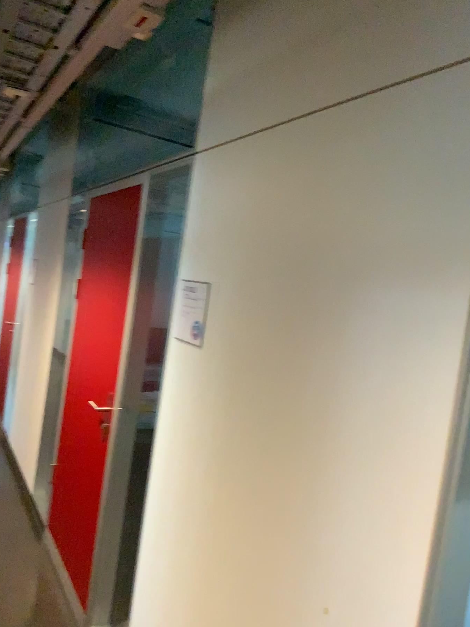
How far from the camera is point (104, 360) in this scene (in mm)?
2593

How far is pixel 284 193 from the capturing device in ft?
4.69

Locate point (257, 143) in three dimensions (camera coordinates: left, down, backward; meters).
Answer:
(-0.07, -0.48, -1.57)

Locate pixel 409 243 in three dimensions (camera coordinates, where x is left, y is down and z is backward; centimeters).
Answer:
(-33, -13, -106)

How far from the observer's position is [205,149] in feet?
6.14

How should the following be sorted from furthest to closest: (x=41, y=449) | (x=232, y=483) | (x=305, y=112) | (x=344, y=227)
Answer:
(x=41, y=449) > (x=232, y=483) > (x=305, y=112) > (x=344, y=227)

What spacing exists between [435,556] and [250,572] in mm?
569

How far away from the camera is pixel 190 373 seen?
180 cm

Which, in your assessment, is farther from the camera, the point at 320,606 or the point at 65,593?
the point at 65,593

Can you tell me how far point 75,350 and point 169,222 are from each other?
43.2 inches

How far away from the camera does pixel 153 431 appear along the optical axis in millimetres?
2006

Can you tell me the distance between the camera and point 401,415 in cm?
104

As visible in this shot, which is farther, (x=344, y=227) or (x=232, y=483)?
(x=232, y=483)

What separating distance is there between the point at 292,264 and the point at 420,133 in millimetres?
436

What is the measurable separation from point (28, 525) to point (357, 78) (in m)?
3.35

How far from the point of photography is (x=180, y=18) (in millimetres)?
3498

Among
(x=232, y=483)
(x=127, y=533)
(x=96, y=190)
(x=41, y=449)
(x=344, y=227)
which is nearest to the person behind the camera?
(x=344, y=227)

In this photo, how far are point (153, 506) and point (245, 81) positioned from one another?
4.70 ft

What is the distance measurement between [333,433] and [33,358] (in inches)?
134

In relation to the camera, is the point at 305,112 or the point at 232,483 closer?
the point at 305,112

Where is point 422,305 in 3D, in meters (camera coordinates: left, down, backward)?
(-0.34, -0.01, -1.02)

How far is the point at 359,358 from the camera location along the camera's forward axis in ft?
3.78

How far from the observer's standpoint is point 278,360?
54.0 inches
